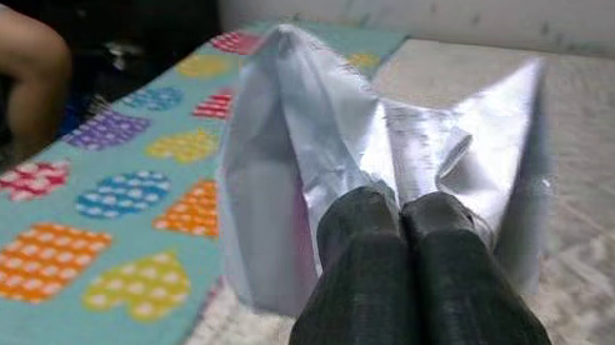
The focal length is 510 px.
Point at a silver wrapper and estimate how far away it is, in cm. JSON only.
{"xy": [286, 163], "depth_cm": 13.1}
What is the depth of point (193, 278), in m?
0.638
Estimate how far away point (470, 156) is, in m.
0.126
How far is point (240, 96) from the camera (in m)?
0.127
